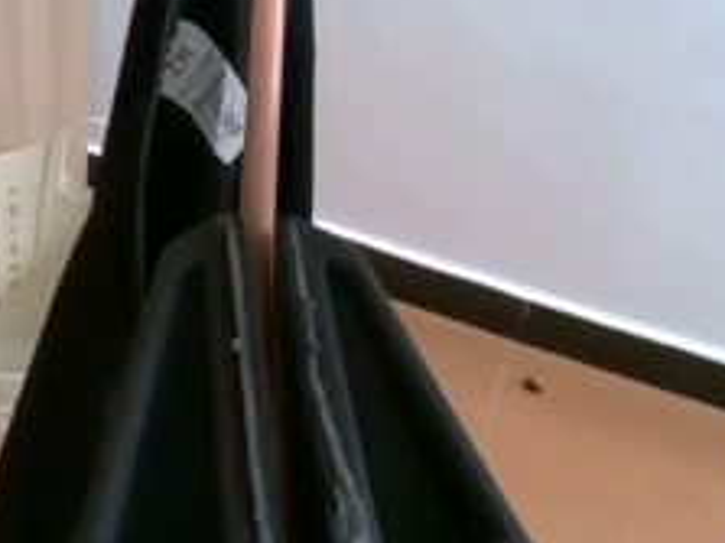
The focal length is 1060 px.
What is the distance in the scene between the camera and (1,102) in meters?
1.496

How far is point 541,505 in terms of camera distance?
1604 millimetres

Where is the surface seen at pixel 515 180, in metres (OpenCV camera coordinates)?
(0.221, -0.137, 1.673)

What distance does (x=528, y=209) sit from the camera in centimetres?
169.4

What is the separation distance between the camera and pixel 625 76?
1524mm

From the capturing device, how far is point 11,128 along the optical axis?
1.548 meters

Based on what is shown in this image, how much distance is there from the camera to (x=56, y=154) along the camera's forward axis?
58.47 inches

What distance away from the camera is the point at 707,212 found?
1.618 m

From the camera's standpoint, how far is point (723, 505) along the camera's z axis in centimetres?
166.8

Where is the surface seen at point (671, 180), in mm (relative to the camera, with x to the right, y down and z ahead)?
(427, -128, 1600)

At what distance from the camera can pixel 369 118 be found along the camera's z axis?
1.673 m

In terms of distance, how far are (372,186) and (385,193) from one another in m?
0.023

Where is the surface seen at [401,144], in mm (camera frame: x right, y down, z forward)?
(52, -196, 1686)
